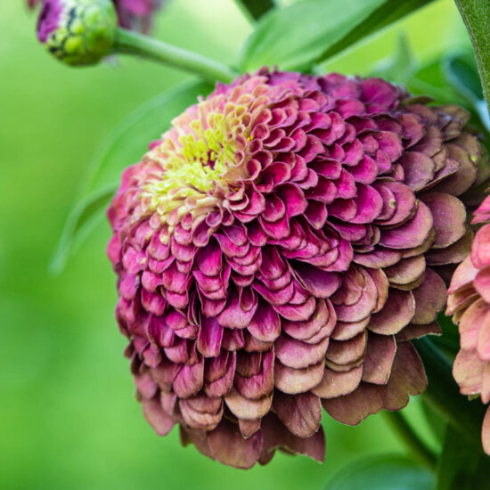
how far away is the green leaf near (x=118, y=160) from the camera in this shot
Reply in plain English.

I'd say 195 mm.

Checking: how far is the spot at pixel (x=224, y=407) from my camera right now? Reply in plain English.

Roughly 149 mm.

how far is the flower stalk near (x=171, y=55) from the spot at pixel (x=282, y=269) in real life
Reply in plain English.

~63 mm

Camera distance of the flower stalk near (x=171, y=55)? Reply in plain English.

Roughly 187 mm from the viewpoint.

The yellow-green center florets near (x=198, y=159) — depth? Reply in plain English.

About 157 mm from the camera.

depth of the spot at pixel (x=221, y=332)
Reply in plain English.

About 144 mm.

